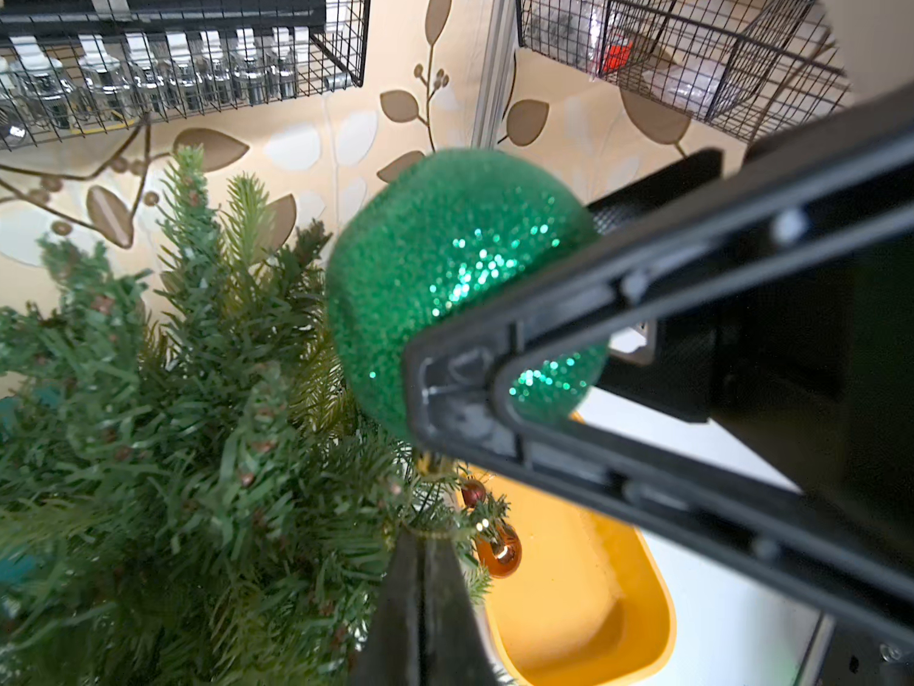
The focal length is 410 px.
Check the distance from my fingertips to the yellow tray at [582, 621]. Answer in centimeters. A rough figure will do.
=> 40 cm
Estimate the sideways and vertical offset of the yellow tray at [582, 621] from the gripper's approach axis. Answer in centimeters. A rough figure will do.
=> 15 cm right and 33 cm down
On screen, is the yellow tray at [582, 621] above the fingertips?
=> no
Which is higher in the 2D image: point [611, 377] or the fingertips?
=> point [611, 377]
